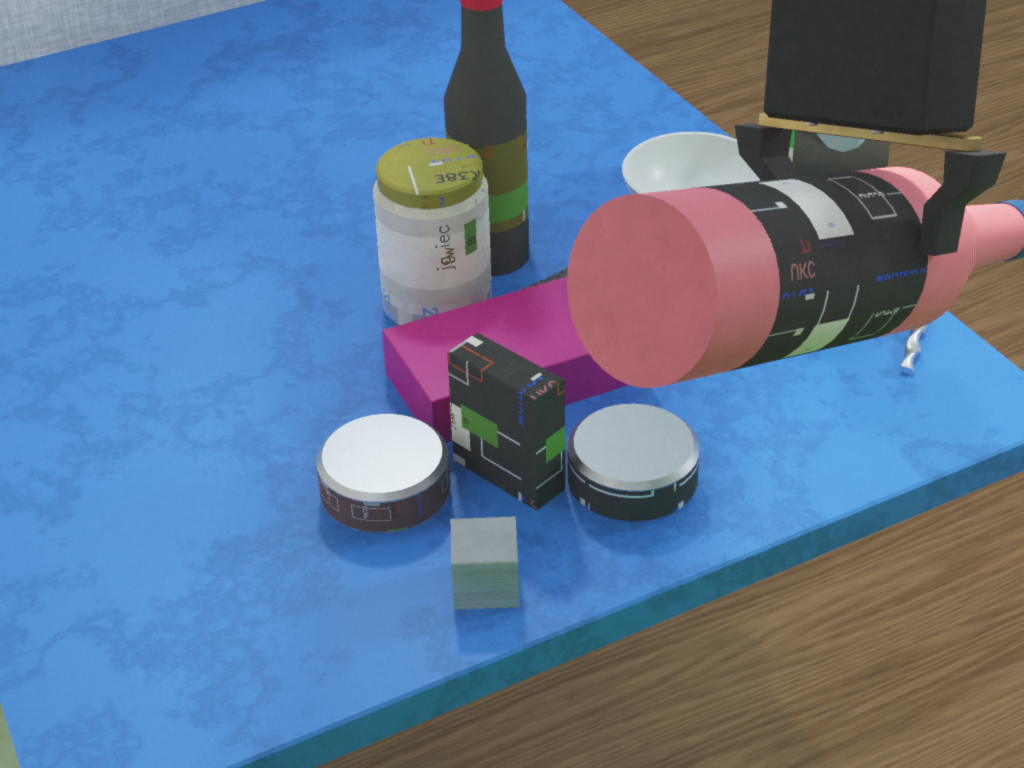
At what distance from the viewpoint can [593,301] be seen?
27.94 inches

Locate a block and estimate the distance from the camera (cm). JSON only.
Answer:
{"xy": [484, 563], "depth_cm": 105.3}

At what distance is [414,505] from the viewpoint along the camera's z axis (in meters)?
1.119

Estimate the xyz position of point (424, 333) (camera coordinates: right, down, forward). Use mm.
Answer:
(-61, -35, 1229)

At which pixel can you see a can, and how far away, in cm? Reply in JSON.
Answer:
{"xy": [633, 463], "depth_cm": 112.5}

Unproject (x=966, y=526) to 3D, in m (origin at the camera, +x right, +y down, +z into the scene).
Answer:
(0.580, 0.182, 2.267)

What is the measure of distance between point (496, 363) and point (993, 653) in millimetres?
1187

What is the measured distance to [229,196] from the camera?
1.446 m

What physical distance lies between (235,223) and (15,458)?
30.4cm

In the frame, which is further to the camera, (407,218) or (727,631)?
(727,631)

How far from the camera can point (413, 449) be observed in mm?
1141

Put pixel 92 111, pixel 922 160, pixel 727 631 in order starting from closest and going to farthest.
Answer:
1. pixel 92 111
2. pixel 727 631
3. pixel 922 160

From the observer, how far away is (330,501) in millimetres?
1129

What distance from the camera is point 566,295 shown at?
1261mm

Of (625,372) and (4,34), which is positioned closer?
(625,372)

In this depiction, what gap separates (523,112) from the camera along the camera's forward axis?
1.282 meters

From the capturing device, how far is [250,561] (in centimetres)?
111.4

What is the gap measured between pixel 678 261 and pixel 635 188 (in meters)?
0.699

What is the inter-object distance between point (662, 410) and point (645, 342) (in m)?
0.475
